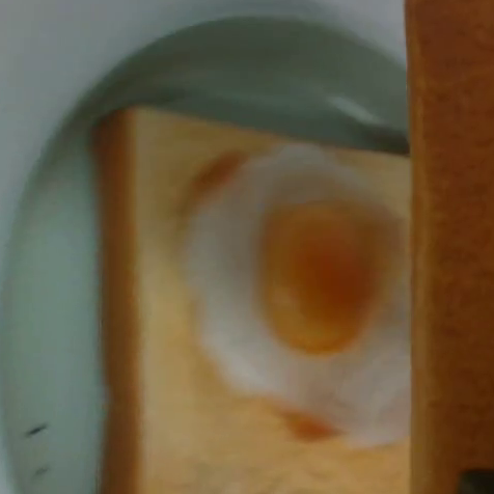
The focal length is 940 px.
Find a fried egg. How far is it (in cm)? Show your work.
Pixel: (297, 272)
Endpoints: (292, 144), (300, 416)
Size in the image = sqrt((300 - 292)^2 + (416 - 144)^2) = 272 px
Physical size ≈ 7.2 cm
Distance = focal length * physical size / size in the image = 940 * 7.2 / 272 = 24.9 cm
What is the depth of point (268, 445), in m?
0.234
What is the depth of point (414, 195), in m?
0.134
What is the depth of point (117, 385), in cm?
22.4
